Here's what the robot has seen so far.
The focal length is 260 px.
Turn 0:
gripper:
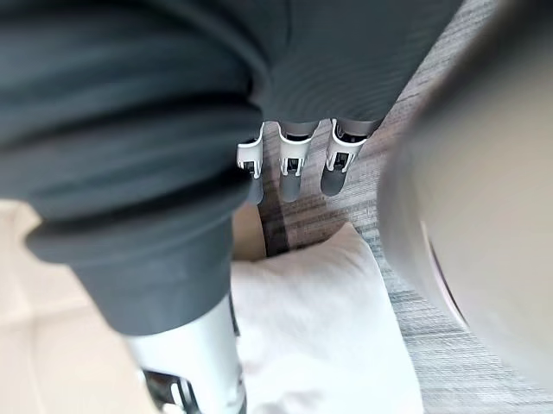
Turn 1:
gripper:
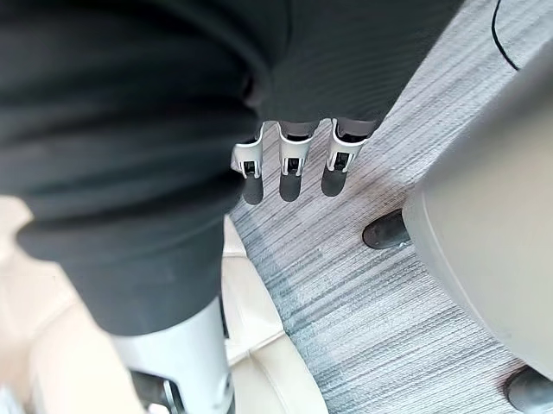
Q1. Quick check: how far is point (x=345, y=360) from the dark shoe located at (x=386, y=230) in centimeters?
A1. around 31 cm

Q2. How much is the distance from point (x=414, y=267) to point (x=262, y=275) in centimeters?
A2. around 35 cm

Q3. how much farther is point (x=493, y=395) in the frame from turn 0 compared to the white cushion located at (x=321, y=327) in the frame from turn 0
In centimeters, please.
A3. around 12 cm

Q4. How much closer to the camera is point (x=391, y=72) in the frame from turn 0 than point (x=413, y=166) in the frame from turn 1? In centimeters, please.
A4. 45 cm

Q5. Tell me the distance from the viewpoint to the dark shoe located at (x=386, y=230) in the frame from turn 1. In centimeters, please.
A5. around 52 cm

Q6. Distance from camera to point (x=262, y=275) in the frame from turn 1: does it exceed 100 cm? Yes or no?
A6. no

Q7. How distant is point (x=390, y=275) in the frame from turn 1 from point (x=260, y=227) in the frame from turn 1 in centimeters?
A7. around 32 cm

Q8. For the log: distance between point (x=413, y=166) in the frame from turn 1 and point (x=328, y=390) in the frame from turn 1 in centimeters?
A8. around 53 cm

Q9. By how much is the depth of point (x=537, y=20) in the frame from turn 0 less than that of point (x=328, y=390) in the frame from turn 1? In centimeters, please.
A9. 53 cm

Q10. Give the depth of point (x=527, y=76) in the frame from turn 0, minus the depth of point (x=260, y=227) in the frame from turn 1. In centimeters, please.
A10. -61 cm

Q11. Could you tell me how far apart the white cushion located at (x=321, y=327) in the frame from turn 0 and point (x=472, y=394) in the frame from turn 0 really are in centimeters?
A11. around 38 cm

